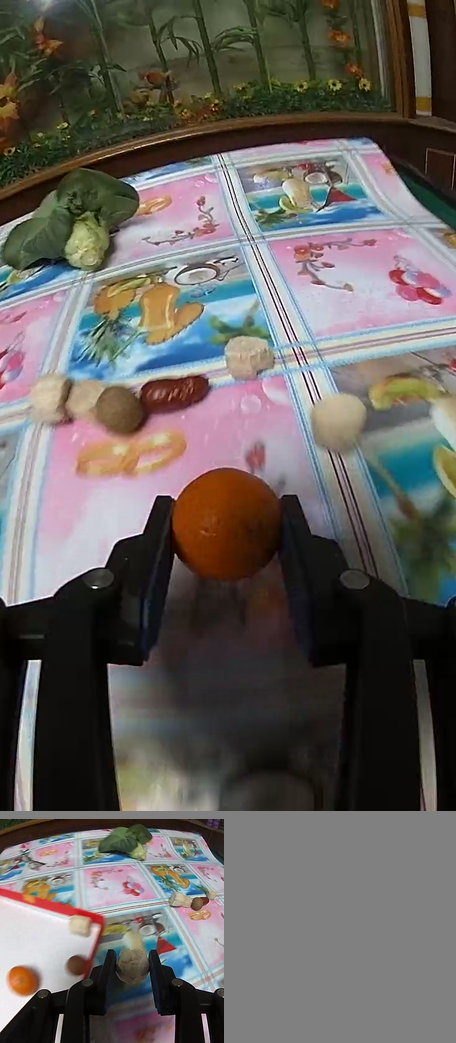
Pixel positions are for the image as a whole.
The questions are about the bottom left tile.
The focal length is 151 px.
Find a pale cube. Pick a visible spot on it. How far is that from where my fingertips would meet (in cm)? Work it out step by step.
Where the fingertips would meet: pixel (131, 954), depth ≈ 13.1 cm
Pale cube: pixel (79, 925), depth ≈ 17.5 cm
Forward = object depth - fingertip depth = 17.5 - 13.1 = 4.4 cm
Right of the fingertips ≈ -6.3 cm
Down from the fingertips ≈ -2.2 cm
Total distance = sqrt(forward^2 + right^2 + down^2) = sqrt(4.4^2 + (-6.3)^2 + (-2.2)^2) = 8.0 cm
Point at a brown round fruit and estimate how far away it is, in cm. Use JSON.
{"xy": [77, 964], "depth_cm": 14.3}
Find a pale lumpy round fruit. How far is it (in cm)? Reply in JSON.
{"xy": [132, 965], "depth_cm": 10.4}
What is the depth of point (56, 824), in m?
0.84
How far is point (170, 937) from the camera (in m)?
0.21
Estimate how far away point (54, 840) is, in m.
0.36
